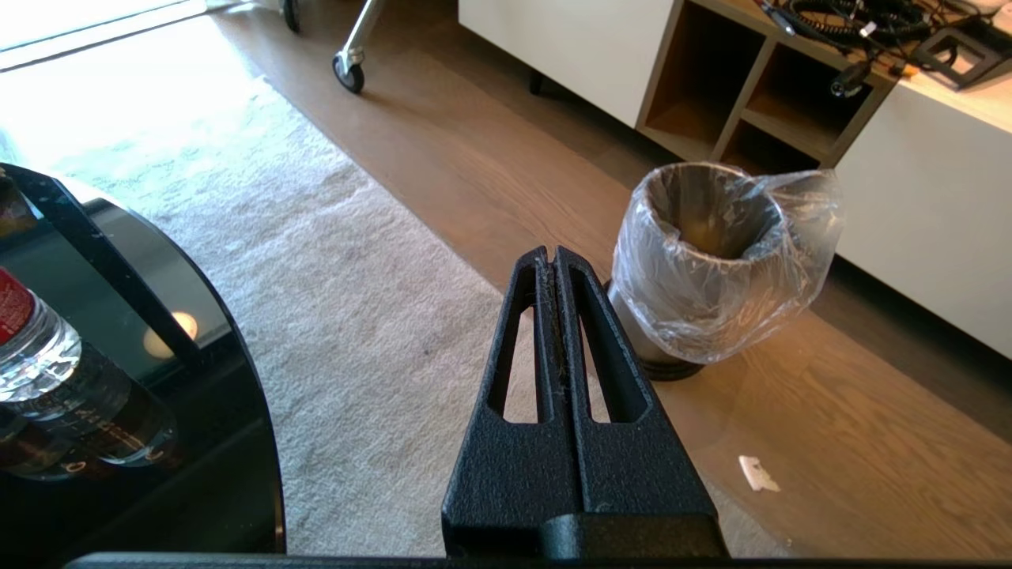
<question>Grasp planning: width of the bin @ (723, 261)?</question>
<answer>27.7 centimeters</answer>
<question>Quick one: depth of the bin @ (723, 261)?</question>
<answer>64.4 centimeters</answer>
